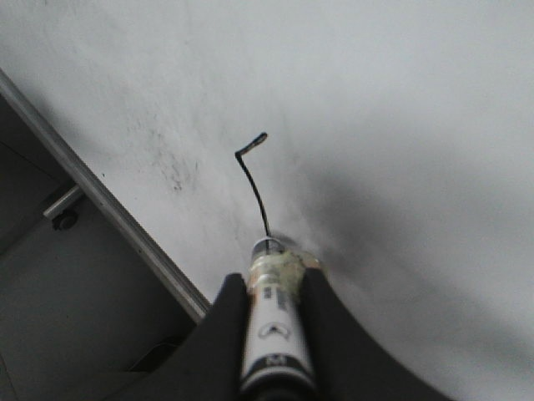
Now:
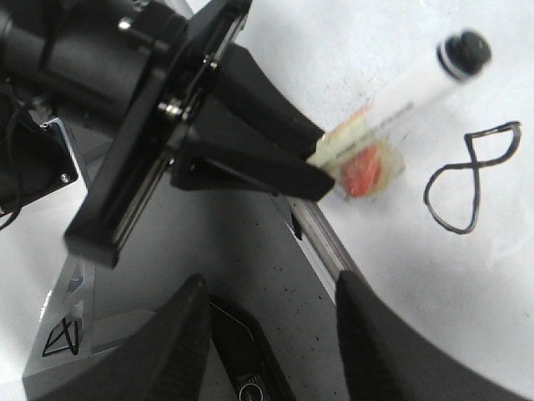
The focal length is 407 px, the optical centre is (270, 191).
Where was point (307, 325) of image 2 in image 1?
hidden
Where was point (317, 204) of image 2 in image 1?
[159, 245]
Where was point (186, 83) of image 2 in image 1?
moved
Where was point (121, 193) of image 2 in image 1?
moved
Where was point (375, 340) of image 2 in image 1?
on the gripper
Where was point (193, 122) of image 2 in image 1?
moved
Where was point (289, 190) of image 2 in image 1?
moved
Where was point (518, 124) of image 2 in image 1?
[267, 133]
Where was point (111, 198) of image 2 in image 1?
moved
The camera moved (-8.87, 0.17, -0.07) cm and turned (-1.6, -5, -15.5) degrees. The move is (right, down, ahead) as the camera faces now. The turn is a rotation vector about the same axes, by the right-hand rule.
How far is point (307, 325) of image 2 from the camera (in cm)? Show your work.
Same point in image 1: hidden, so can't triangulate
Estimated depth ≈ 92.3 cm
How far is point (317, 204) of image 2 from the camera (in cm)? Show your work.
Same point in image 1: (159, 245)
Lens distortion: small
Without the rotation = (159, 245) rotated by (1.6, 5, 15.5) degrees = (188, 206)
Shift in x = 188 − 317 = -129 px
Pixels from centre = 188 − 270 = -82 px
Depth = (focal length × move right − pixels from centre × move ahead) / shift = (407 × (-8.87) − (-82) × (-0.07)) / (-129) = (-3610.09 − 5.74) / (-129) = -3615.83 / (-129) = 28.0 cm
